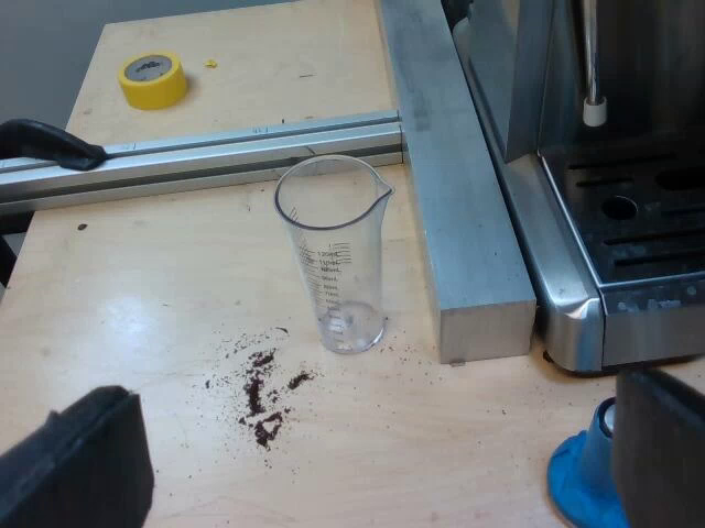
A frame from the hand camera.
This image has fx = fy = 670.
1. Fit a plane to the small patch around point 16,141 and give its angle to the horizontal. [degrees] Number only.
79
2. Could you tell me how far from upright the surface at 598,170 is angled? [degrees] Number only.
88
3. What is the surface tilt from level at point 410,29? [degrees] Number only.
1
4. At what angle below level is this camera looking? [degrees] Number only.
48
